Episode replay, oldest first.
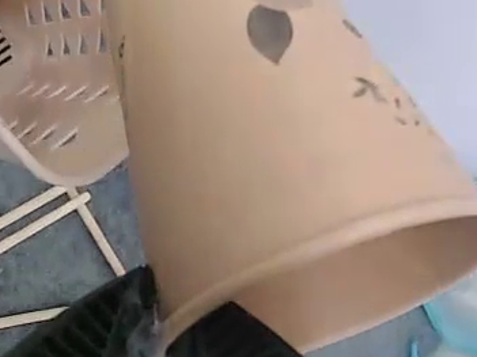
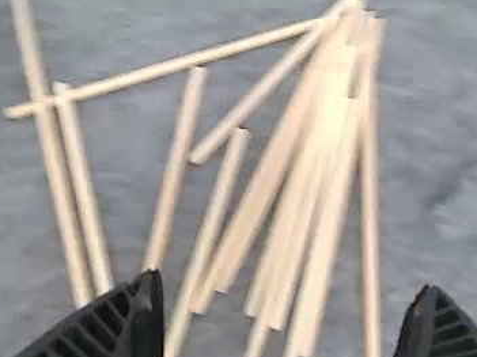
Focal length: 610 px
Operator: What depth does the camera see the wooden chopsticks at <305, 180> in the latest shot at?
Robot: Approx. 32 centimetres
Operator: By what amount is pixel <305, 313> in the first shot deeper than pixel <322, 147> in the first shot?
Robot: Approx. 5 centimetres
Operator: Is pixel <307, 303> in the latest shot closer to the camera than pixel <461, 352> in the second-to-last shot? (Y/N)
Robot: Y
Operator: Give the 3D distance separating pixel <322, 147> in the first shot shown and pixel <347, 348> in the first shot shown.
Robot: Approx. 50 centimetres
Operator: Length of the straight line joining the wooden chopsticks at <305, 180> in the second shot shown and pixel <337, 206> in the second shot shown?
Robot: Approx. 2 centimetres
